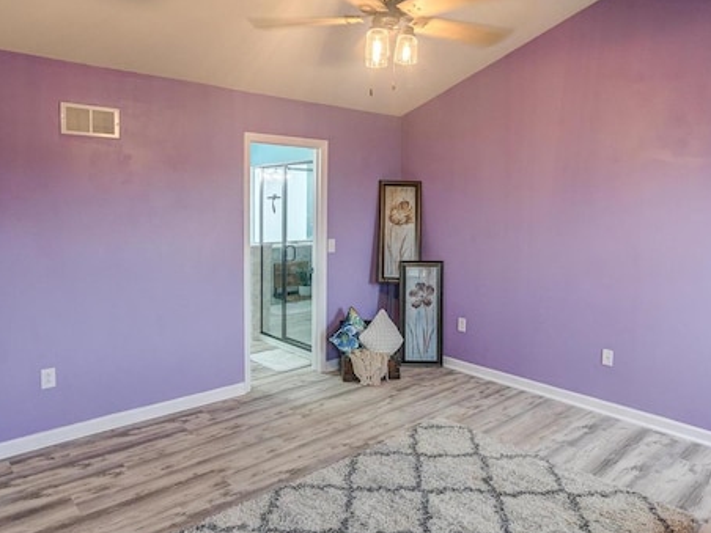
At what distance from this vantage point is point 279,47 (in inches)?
143

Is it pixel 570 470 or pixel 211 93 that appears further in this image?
pixel 211 93

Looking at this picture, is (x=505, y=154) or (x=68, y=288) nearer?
(x=68, y=288)

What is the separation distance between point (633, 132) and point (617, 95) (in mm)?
291

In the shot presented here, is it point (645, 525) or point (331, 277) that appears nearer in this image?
point (645, 525)

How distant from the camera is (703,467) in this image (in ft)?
10.0

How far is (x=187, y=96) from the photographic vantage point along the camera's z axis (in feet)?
12.4

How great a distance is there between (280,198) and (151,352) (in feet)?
7.96

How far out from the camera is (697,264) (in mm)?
3398

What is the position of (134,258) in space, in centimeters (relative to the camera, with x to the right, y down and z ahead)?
(-147, -5, 365)

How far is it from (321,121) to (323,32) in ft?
3.53

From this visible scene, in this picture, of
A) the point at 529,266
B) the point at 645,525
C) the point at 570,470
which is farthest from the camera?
the point at 529,266

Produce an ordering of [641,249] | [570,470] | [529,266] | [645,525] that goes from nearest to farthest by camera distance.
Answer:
1. [645,525]
2. [570,470]
3. [641,249]
4. [529,266]

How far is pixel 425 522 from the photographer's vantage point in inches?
97.3

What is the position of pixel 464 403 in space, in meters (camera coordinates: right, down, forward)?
(0.82, 1.03, 4.06)

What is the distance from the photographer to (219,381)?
4143 mm

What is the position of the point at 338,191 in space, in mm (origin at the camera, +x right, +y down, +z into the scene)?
(-144, -663, 4814)

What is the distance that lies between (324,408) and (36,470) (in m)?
1.82

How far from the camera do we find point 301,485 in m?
2.81

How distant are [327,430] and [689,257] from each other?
258 cm

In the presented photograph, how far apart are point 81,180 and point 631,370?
12.6ft

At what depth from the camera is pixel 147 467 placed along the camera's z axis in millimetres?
3039

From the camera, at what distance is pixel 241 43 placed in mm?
3483
